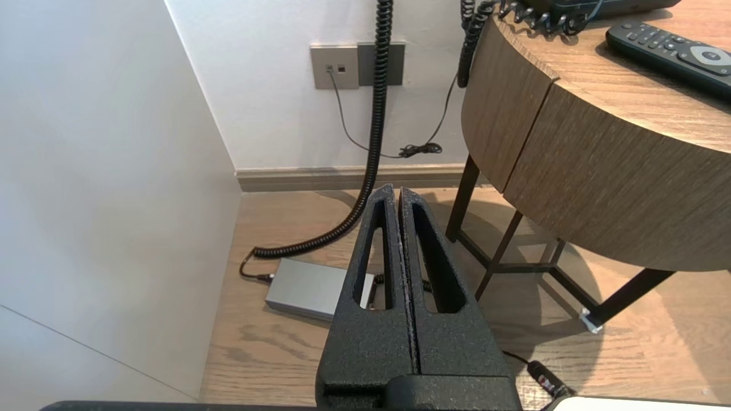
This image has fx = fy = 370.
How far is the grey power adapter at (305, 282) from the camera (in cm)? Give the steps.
True span ≈ 11.2 cm
Edge pixels: (299, 314), (310, 263)
Span in the image = √((310 − 299)² + (314 − 263)²) = 52 px
Depth = focal length × true span / span in the image = 370 × 11.2 / 52 = 79.7 cm
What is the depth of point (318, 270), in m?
0.815
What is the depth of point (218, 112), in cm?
80.1
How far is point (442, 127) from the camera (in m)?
0.848
